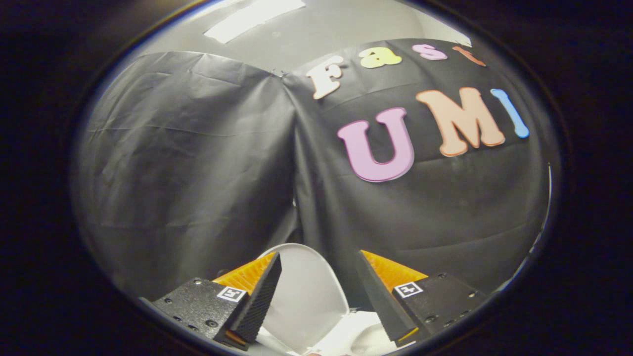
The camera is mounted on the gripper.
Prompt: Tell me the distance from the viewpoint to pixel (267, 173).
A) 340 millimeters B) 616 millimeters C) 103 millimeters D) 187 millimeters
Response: B

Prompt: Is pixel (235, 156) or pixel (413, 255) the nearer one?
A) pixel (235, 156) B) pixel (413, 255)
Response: B

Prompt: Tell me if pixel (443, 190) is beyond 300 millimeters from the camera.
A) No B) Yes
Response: B

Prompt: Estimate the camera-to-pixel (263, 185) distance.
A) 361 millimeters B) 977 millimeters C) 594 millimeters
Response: C

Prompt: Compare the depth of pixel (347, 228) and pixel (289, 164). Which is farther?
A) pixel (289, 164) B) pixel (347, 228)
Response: A

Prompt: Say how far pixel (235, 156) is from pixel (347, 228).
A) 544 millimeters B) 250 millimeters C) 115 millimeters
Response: A

